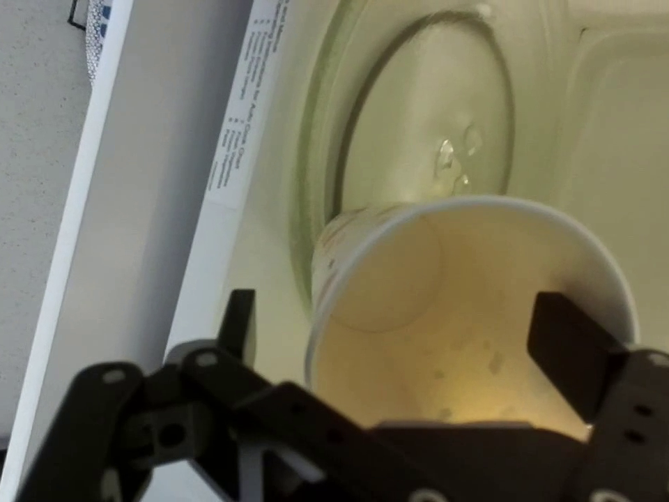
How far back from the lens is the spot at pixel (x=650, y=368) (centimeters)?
roughly 11.6 cm

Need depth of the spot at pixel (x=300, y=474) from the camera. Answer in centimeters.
roughly 8.1 cm

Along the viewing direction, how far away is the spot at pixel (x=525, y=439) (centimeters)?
roughly 9.5 cm

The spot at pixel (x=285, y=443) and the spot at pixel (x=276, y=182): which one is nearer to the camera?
the spot at pixel (x=285, y=443)

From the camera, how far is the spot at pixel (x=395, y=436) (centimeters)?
roughly 9.4 cm

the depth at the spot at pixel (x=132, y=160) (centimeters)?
roughly 21.8 cm

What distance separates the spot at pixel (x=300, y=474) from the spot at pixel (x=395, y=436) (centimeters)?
roughly 2.1 cm

